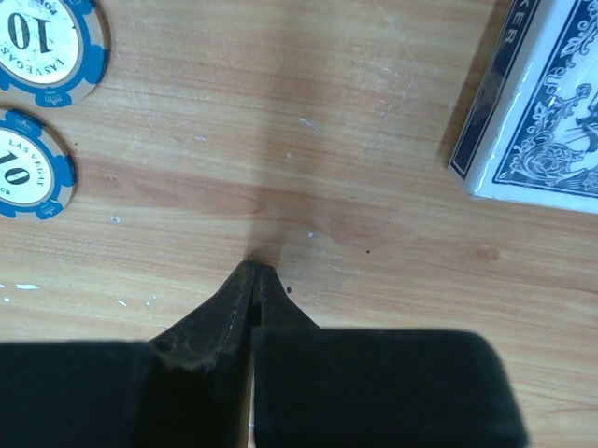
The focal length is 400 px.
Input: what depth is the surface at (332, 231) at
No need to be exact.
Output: 0.14 metres
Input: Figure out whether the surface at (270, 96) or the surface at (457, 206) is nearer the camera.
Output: the surface at (270, 96)
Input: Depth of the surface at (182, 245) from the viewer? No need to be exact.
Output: 0.14 metres
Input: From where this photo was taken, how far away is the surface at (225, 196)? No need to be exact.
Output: 0.13 metres
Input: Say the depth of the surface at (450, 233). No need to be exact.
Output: 0.14 metres
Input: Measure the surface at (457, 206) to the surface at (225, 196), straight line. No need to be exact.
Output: 0.08 metres
